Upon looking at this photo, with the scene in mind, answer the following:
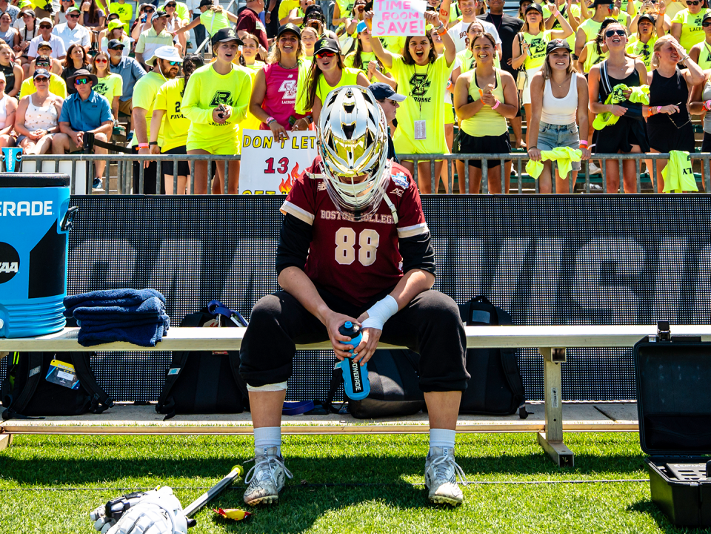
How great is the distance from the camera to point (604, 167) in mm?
6348

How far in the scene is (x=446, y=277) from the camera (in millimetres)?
5643

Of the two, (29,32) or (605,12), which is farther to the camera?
(29,32)

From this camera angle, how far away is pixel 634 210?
5.68 m

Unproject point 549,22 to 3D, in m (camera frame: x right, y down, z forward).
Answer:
(2.89, -3.63, 11.70)

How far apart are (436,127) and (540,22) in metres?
4.02

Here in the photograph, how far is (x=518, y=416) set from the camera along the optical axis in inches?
206

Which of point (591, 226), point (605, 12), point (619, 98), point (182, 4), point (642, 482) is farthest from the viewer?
point (182, 4)

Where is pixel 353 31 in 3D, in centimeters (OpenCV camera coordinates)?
(-3, -339, 1137)

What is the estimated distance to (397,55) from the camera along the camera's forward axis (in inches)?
323

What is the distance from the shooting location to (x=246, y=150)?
6.80 metres

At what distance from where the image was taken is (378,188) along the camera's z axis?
155 inches

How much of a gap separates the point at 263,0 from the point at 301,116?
735cm

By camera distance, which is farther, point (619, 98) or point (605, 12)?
point (605, 12)

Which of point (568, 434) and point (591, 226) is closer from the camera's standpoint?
point (568, 434)

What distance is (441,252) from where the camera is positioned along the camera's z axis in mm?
5678

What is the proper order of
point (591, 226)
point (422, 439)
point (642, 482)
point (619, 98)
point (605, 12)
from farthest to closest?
1. point (605, 12)
2. point (619, 98)
3. point (591, 226)
4. point (422, 439)
5. point (642, 482)

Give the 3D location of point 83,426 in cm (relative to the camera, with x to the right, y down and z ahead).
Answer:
(-168, 98, 487)

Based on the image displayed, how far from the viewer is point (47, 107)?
9998mm

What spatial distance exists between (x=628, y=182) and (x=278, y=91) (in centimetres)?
330

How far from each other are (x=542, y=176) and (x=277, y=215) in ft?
8.83

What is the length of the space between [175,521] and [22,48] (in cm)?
1374

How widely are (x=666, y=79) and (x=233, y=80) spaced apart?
433 cm
